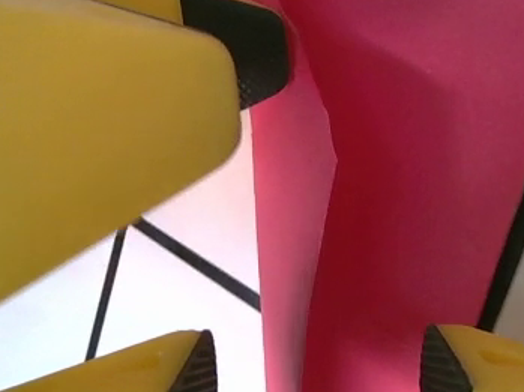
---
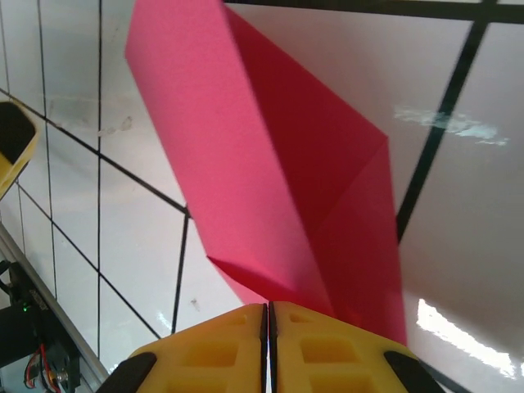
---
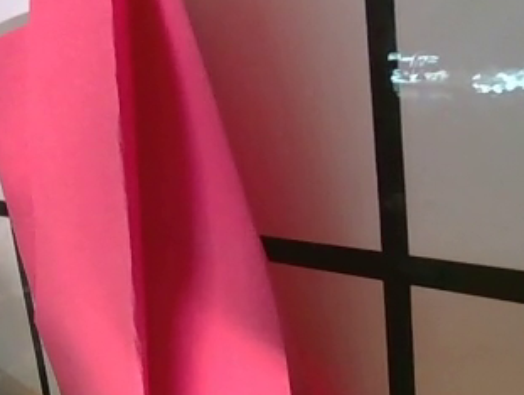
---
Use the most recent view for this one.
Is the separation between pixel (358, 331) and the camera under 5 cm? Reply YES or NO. NO
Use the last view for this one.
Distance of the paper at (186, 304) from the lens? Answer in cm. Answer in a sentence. The range from the camera to the paper at (186, 304) is 10.6 cm.
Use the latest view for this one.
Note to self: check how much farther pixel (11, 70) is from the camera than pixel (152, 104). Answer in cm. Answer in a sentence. Pixel (11, 70) is farther from the camera than pixel (152, 104) by 3.7 cm.
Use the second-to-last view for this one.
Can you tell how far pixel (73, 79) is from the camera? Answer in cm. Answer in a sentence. The distance from the camera to pixel (73, 79) is 23.1 cm.
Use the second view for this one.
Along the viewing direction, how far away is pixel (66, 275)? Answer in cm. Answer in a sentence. Looking through the camera, pixel (66, 275) is about 32.0 cm away.
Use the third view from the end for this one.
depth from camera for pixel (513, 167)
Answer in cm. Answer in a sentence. The camera depth at pixel (513, 167) is 10.3 cm.
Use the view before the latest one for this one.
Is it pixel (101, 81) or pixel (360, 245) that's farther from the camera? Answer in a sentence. Between pixel (101, 81) and pixel (360, 245), the object deeper in the scene is pixel (101, 81).
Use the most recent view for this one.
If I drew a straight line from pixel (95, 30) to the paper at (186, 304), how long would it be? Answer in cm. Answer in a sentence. The actual distance between pixel (95, 30) and the paper at (186, 304) is close to 4.4 cm.
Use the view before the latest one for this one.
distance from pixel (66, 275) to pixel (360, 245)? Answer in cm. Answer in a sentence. The straight-line distance between pixel (66, 275) and pixel (360, 245) is 32.1 cm.
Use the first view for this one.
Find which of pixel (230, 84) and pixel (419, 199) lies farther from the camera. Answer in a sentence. Given pixel (230, 84) and pixel (419, 199), the farther one from the lens is pixel (419, 199).
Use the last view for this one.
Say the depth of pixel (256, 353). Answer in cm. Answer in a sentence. Relative to the camera, pixel (256, 353) sits at a depth of 10.2 cm.
